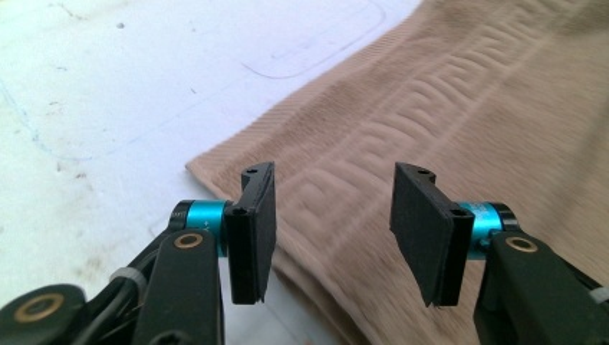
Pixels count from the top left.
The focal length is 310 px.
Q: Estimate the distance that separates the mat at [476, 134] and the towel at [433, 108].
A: 3.1 centimeters or so.
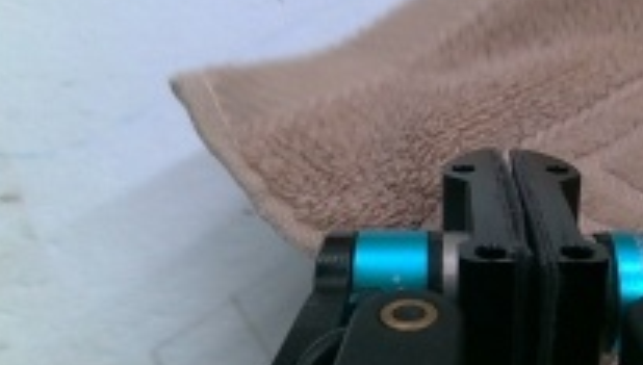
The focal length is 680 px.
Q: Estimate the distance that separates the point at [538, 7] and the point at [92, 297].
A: 12.8 centimeters or so.
